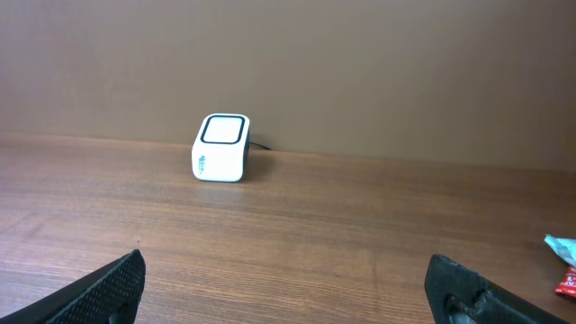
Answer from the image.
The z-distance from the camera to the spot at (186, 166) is 56.5 cm.
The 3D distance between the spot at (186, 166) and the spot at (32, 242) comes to 25.4 cm.
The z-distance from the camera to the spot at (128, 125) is 66.5 cm.
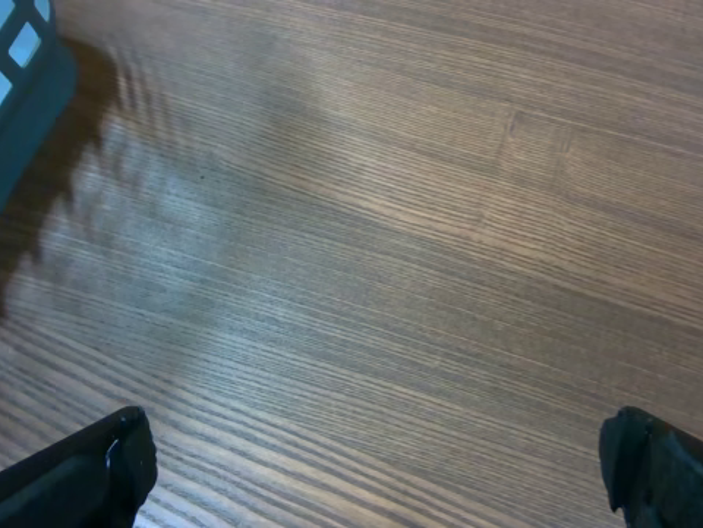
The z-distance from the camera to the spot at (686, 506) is 7.1 cm.
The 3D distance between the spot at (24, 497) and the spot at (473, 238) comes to 23.9 cm.
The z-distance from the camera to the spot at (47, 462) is 7.3 cm.
